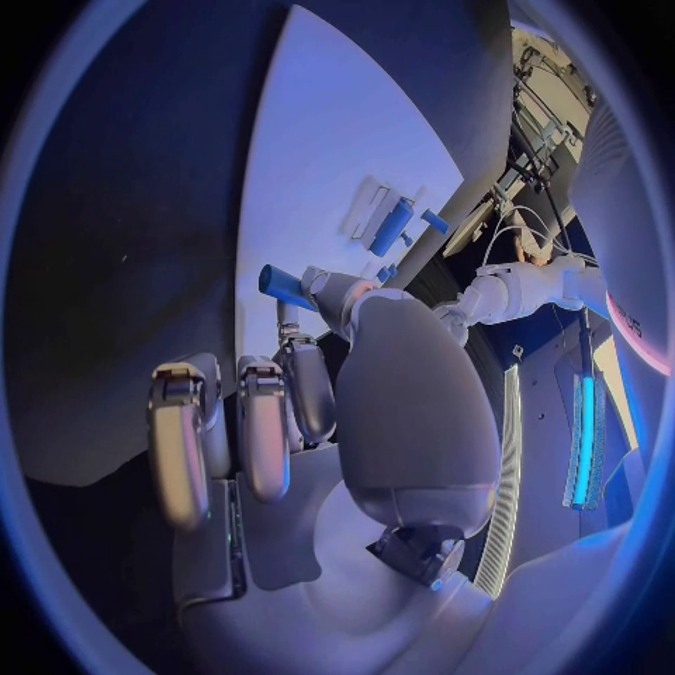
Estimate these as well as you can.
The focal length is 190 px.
| farther one between the spot at pixel (228, 149) and the spot at pixel (488, 296) | The spot at pixel (488, 296). |
| dist the spot at pixel (222, 321) to the spot at pixel (349, 137) | 173 mm. |
| depth at the spot at pixel (349, 137) | 102 mm. |
| sensor-to-spot at pixel (300, 172) distance | 105 mm. |
| depth reading for the spot at pixel (222, 321) | 175 mm. |
| 3D distance between the spot at pixel (260, 208) and the spot at pixel (228, 149) | 39 mm. |
